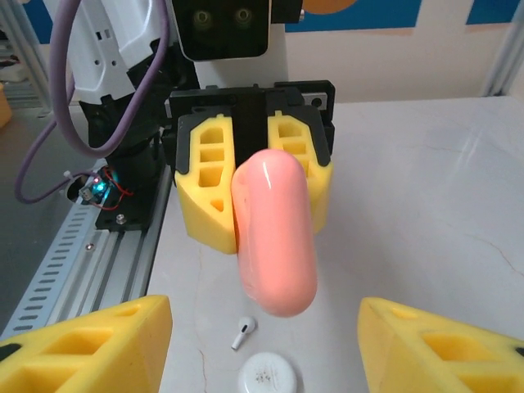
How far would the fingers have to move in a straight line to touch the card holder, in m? The camera can't see the card holder from here.
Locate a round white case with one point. [268, 378]
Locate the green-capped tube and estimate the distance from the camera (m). I don't see the green-capped tube anywhere in the frame.
